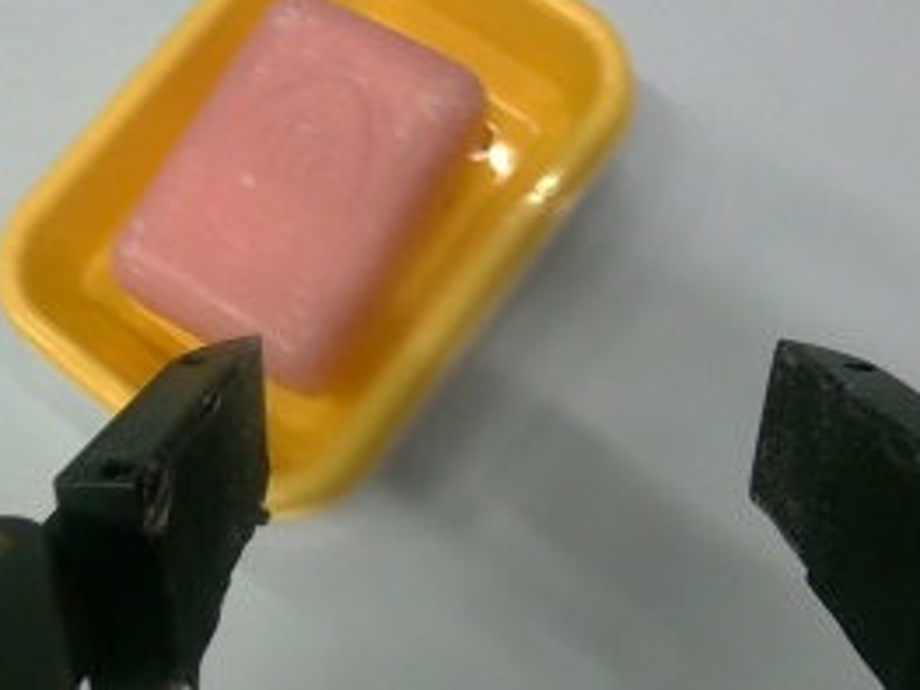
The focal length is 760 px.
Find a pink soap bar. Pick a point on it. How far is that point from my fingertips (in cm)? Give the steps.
Where the fingertips would meet: at (496, 401), depth: about 11.2 cm
Pink soap bar: at (330, 134), depth: about 15.5 cm
Ahead = object depth - fingertip depth = 15.5 - 11.2 = 4.3 cm
Right of the fingertips: about -3.0 cm
Down from the fingertips: about -5.2 cm
Straight-line distance = sqrt(ahead^2 + right^2 + down^2) = sqrt(4.3^2 + (-3.0)^2 + (-5.2)^2) = 7.4 cm
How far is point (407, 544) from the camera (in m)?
0.178
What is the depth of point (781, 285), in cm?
18.7
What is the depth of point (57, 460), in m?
0.187
